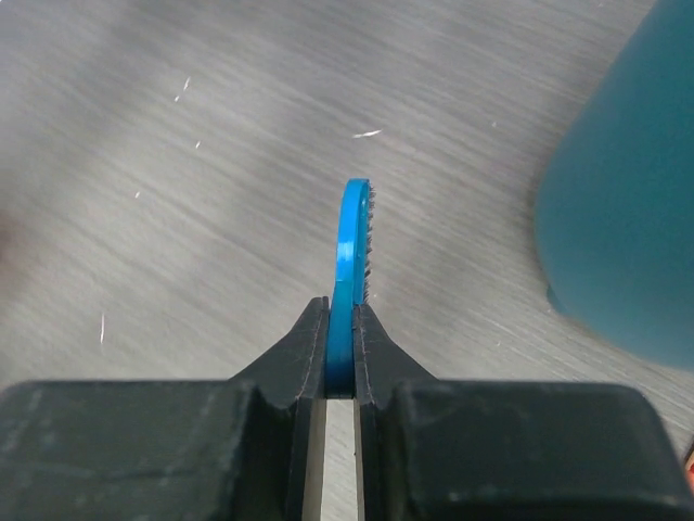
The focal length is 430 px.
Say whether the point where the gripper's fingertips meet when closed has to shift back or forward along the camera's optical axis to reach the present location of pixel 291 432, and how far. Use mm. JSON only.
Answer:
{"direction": "back", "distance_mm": 95}

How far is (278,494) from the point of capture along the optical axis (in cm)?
6.0

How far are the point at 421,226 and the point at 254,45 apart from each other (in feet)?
0.80

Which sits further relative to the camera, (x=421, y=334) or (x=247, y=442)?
(x=421, y=334)

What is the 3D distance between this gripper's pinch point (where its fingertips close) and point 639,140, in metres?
0.13

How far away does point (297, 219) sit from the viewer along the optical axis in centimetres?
37.5

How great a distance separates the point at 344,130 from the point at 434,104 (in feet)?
0.28

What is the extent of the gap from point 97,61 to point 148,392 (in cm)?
50.5

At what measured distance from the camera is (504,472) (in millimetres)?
30

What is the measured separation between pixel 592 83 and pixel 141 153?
41.9 centimetres

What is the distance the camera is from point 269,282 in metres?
0.37

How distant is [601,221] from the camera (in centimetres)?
20.9

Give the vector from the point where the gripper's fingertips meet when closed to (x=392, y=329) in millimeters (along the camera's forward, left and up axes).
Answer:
(200, -38, -39)

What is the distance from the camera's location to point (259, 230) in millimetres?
376

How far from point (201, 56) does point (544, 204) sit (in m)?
0.35

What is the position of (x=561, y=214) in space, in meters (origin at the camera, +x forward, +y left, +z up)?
(0.259, -0.131, 0.028)

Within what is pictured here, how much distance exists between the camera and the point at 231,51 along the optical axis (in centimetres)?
41.3

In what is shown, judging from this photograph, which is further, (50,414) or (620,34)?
(620,34)

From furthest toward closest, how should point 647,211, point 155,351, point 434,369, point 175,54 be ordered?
point 175,54
point 155,351
point 434,369
point 647,211

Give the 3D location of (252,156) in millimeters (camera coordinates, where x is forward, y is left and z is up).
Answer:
(390, 89, 95)

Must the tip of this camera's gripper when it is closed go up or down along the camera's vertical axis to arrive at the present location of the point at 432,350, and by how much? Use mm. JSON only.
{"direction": "down", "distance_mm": 55}

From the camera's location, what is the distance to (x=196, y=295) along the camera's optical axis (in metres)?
0.37

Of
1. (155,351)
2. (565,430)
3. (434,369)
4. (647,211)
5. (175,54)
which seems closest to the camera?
(565,430)

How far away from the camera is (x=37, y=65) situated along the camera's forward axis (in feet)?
1.41

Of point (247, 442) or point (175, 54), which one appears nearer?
point (247, 442)

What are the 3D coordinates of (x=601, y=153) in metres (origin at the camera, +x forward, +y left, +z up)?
(0.200, -0.120, 0.050)

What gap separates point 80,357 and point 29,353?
4.9cm
